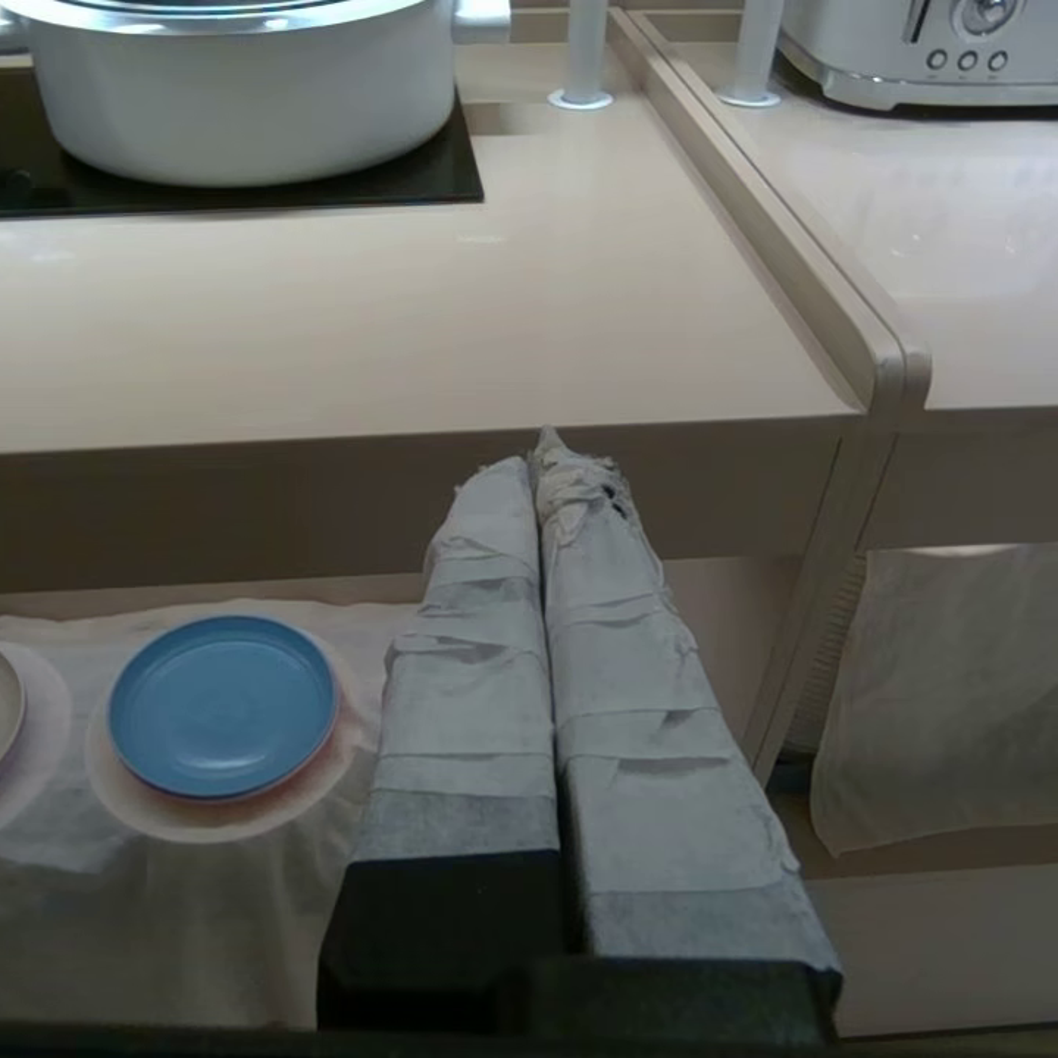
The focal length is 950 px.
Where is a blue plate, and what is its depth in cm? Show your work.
Location: (221, 714)
Edge pixels: (110, 718), (335, 697)
Apparent size = sqrt((335 - 110)^2 + (718 - 697)^2) = 226 px
True size: about 19.5 cm
Distance = focal length * true size / apparent size = 950 * 19.5 / 226 = 82.0 cm
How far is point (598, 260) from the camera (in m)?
0.599
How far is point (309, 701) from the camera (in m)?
0.847
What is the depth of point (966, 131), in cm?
78.6
